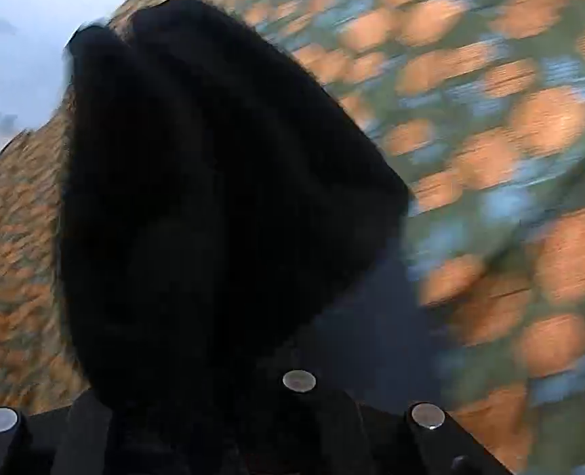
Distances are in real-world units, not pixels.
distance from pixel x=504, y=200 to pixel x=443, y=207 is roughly 43mm
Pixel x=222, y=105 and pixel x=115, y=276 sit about 33mm from each other.
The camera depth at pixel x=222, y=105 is 64mm.
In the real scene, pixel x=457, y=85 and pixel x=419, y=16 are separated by 90mm, point to point.
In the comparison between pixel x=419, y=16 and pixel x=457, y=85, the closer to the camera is pixel x=457, y=85.
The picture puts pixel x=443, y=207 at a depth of 261mm.
